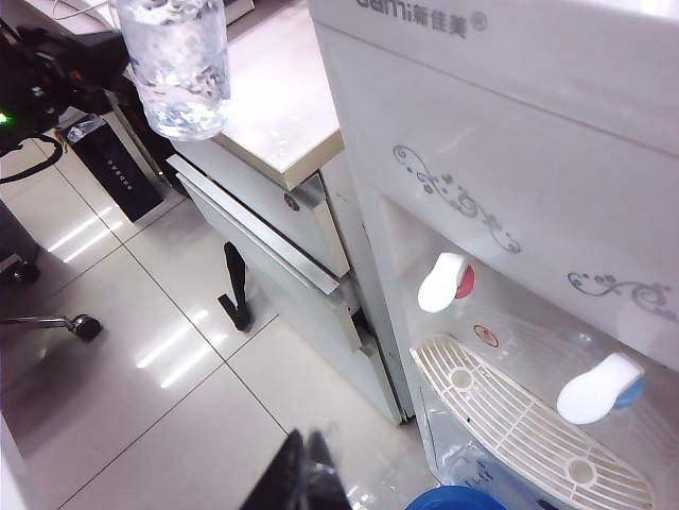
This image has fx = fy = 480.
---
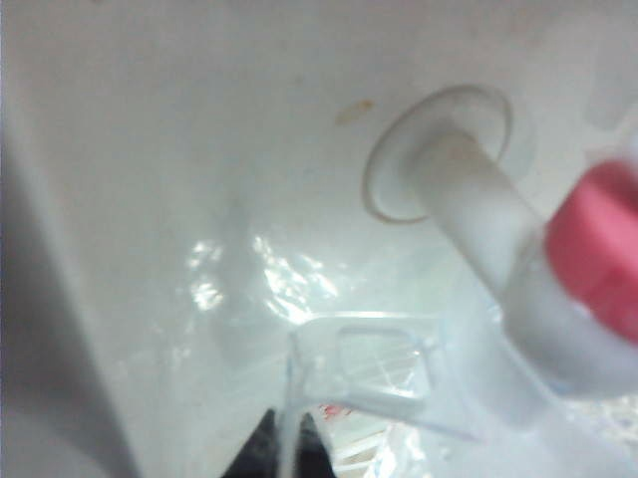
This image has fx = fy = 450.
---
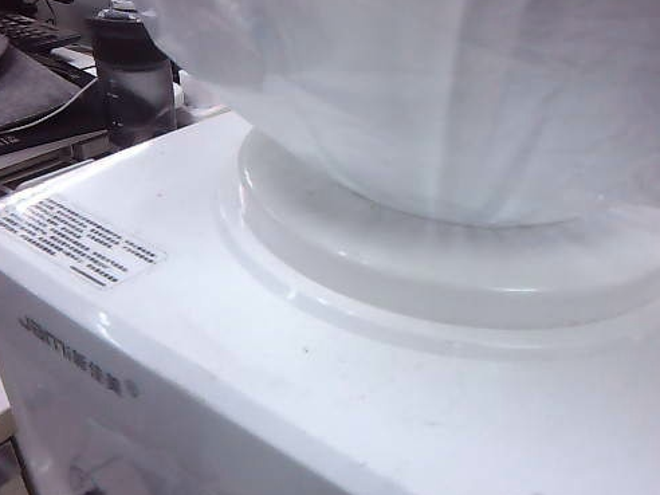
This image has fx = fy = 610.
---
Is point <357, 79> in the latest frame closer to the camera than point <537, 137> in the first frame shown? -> Yep
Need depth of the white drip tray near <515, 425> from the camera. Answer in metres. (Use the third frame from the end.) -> 0.425 m
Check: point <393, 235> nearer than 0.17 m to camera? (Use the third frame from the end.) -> Nope
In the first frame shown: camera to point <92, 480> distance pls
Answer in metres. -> 1.201 m
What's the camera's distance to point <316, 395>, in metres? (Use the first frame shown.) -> 1.209 m
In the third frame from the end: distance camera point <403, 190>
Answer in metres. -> 0.283 m
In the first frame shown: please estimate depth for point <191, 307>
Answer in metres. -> 1.470 m
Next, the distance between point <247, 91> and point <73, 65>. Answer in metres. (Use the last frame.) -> 0.761 m
